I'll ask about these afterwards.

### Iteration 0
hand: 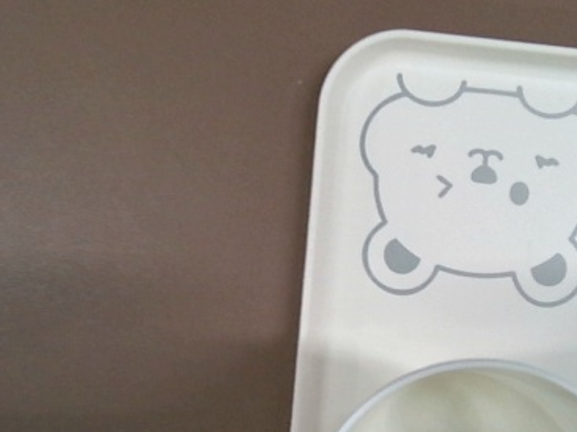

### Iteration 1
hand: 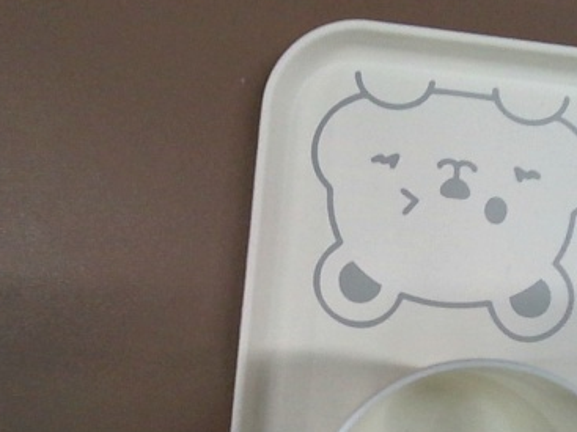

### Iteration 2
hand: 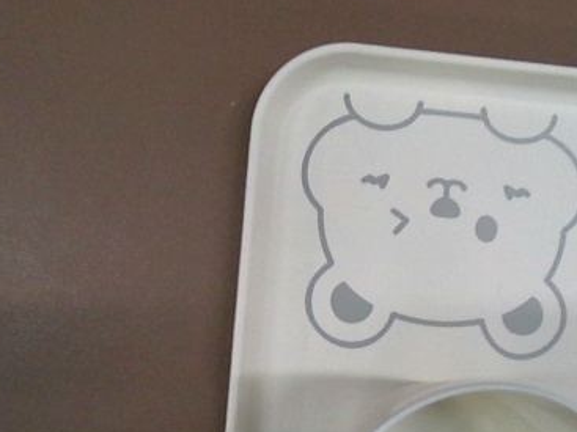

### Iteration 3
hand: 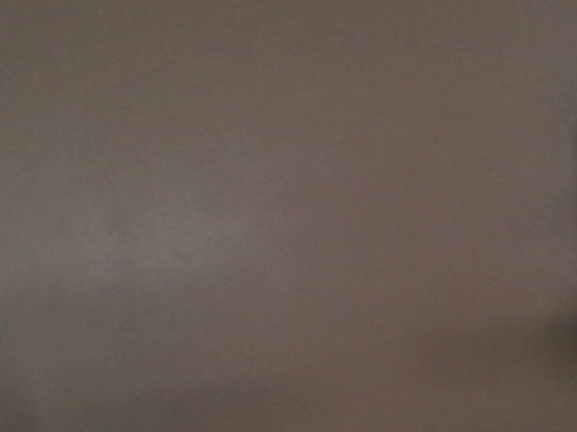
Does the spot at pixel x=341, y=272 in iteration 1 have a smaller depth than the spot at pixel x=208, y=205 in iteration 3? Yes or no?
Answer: Yes.
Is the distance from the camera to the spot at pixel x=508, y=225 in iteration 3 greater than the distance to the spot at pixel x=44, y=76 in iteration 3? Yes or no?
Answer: No.
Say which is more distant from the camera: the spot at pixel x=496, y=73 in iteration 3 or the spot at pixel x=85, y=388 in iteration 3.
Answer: The spot at pixel x=85, y=388 in iteration 3.
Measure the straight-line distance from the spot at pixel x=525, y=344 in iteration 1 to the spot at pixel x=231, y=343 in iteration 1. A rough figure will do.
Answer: 0.11 metres.
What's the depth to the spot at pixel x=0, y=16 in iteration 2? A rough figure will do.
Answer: 0.24 metres.
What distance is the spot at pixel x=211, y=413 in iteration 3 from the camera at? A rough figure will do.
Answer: 0.40 metres.
